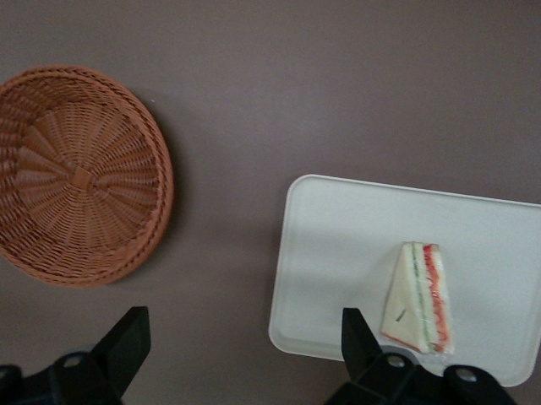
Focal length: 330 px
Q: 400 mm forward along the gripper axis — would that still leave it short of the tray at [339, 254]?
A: No
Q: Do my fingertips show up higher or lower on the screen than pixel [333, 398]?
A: Higher
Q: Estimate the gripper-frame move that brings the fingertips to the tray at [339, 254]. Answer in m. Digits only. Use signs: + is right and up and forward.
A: (0.109, -0.066, 0.297)
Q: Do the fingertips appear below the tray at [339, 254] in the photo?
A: Yes
